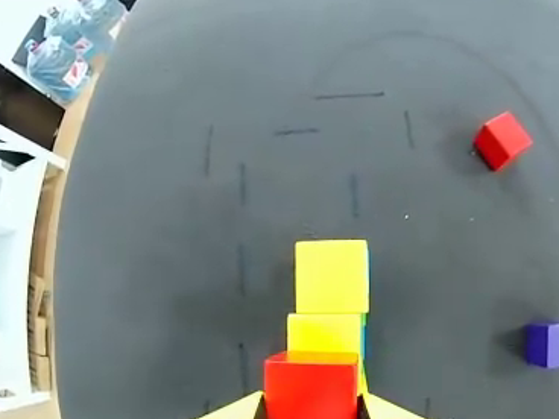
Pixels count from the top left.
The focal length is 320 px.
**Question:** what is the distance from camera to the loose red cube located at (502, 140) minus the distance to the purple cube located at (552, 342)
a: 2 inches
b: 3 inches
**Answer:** a: 2 inches

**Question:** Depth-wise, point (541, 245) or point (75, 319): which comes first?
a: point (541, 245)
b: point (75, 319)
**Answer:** a: point (541, 245)

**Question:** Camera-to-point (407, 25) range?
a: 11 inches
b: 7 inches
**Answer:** a: 11 inches

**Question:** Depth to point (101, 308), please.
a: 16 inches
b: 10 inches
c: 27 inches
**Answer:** b: 10 inches

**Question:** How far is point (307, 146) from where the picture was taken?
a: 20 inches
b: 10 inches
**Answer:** b: 10 inches

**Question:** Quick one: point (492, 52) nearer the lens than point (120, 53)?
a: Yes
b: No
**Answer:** a: Yes

